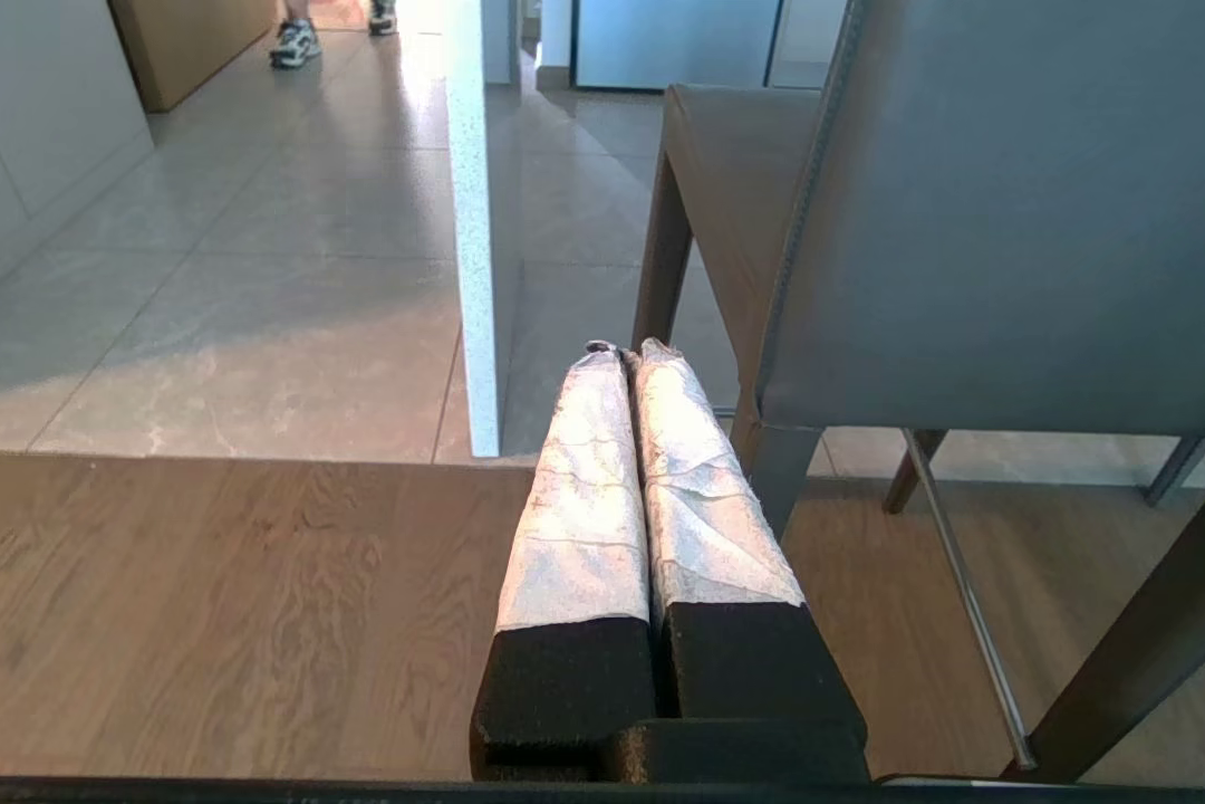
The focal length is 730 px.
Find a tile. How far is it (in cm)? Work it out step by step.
Location: (279, 361)
Opposite edges: (110, 353), (450, 362)
Size in the image = √((450 − 110)² + (362 − 353)²) = 340 px
True size ≈ 58.9 cm
Distance = focal length × true size / size in the image = 730 × 58.9 / 340 = 126.5 cm
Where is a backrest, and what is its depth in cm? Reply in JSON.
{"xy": [1029, 280], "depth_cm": 31.9}
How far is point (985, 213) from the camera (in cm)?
29.7
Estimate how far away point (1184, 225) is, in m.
0.30
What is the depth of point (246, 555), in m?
0.96
